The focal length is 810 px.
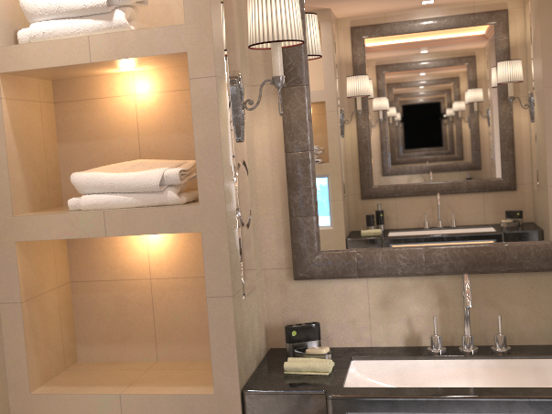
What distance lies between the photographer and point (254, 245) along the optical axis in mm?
2717

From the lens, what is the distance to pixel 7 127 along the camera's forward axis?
97.2 inches

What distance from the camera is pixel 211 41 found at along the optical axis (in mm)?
2316

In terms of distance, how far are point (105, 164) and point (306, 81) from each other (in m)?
0.75

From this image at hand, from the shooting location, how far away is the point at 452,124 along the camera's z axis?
2694 millimetres

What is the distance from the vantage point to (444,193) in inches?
107

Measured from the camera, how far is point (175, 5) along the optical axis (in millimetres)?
2707

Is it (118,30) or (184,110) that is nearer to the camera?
(118,30)

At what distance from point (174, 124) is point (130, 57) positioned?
422mm

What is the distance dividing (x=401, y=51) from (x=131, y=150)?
0.96 m

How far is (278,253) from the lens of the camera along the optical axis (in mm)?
2845

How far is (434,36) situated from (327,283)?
2.92 ft

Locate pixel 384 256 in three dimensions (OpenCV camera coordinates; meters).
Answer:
(0.36, 0.16, 2.75)

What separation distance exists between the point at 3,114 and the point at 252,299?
98 cm

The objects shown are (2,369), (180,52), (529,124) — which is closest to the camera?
(180,52)

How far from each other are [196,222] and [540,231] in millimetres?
1116

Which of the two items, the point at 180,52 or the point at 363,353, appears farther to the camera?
the point at 363,353

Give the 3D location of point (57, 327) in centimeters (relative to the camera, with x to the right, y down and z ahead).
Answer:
(-75, 41, 273)

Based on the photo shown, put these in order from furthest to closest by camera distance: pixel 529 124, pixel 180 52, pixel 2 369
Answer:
pixel 529 124, pixel 2 369, pixel 180 52

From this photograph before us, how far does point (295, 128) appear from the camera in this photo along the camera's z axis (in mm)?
2758

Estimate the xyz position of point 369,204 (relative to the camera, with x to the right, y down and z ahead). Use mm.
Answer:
(310, -7, 2760)

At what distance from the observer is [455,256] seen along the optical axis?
2709 mm

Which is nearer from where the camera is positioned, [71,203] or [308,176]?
[71,203]
